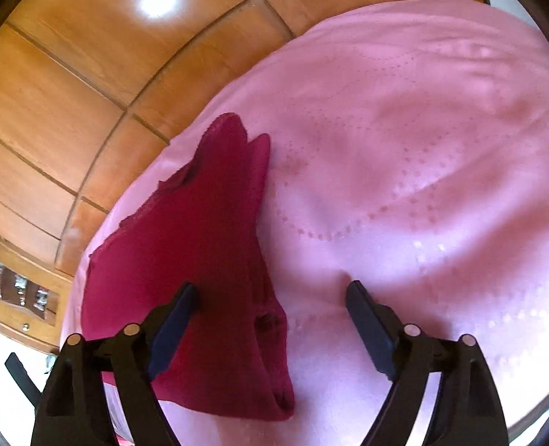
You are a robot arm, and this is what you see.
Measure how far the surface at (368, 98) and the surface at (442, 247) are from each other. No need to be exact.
The distance is about 14cm.
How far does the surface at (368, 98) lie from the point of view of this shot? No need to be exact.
Somewhere near 16cm.
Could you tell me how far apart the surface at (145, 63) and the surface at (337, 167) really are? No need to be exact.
I get 48cm.
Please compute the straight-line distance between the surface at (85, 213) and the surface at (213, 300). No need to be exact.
Around 80cm, point to point.
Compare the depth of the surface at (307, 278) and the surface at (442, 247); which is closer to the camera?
The surface at (442, 247), by the look of it.
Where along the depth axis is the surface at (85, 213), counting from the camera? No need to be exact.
I'd say 60cm.
